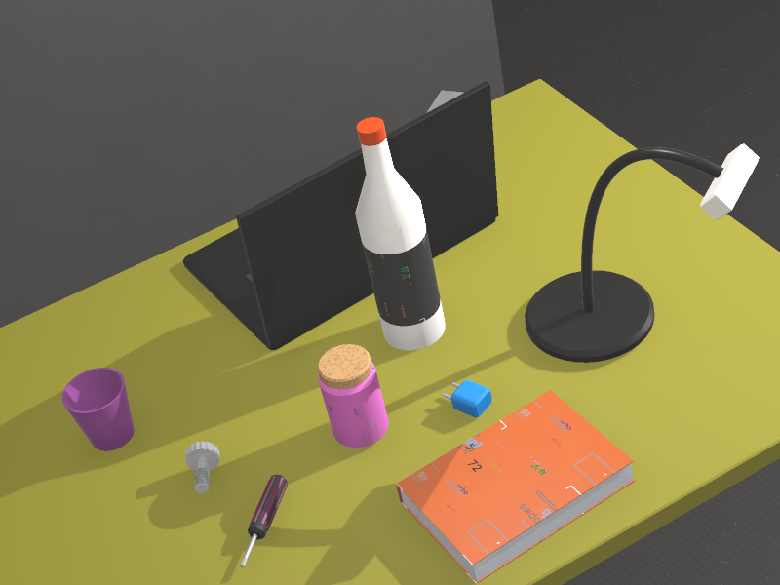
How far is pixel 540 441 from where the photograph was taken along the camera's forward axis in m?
1.506

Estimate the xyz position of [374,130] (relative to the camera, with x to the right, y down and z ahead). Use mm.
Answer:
(-16, -175, 1520)

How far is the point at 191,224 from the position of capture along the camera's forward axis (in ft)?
6.875

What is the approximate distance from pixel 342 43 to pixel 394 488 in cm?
78.4

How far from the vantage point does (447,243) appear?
1.815 metres

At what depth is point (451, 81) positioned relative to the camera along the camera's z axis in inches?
86.33

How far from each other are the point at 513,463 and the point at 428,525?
0.362ft

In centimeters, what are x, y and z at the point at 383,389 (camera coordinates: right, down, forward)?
(-0.7, 11.3, 165.1)

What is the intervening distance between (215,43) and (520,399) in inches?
27.70

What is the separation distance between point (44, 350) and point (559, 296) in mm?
660

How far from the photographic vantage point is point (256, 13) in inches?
77.34

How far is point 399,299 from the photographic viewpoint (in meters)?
1.642

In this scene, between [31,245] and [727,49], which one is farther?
[727,49]

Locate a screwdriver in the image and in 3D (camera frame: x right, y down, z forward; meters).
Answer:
(265, 511), at (-0.133, 0.234, 1.512)

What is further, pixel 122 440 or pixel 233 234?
pixel 233 234

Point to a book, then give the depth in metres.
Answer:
[515, 485], 1.466 metres

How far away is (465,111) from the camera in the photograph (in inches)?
66.65

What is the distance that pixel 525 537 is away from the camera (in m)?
1.426

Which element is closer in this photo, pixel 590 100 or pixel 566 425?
pixel 566 425
